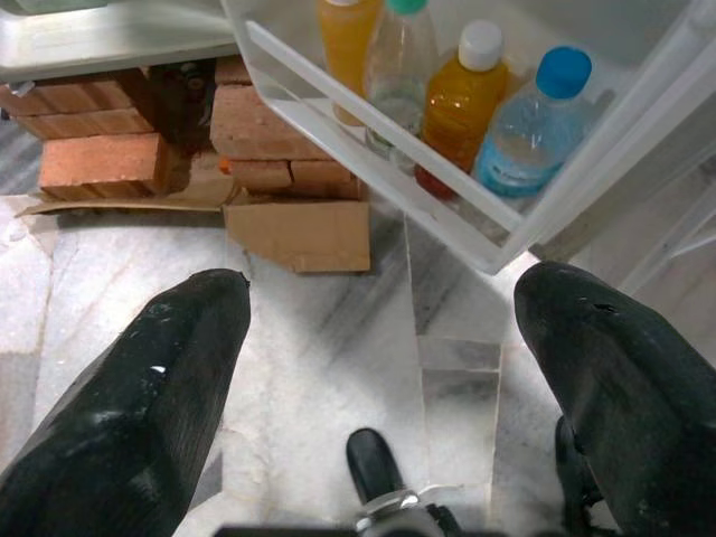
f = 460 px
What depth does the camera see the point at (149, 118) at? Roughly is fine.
77 centimeters.
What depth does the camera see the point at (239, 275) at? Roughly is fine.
10 centimeters.
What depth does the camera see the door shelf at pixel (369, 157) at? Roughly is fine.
44 centimeters.
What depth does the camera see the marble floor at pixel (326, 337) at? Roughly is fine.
73 centimeters.
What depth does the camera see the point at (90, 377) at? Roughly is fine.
6 centimeters.
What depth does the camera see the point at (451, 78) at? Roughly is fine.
34 centimeters.
